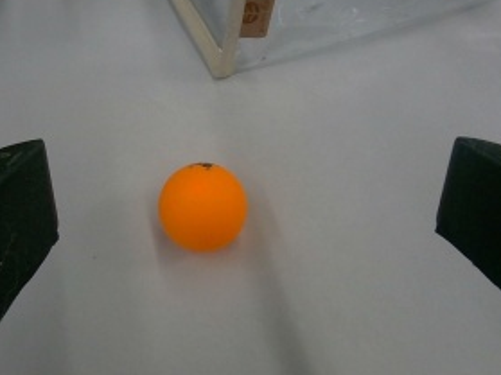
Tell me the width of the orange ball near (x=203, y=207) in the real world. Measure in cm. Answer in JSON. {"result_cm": 3.9}
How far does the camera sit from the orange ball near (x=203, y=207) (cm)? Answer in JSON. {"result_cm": 16.6}
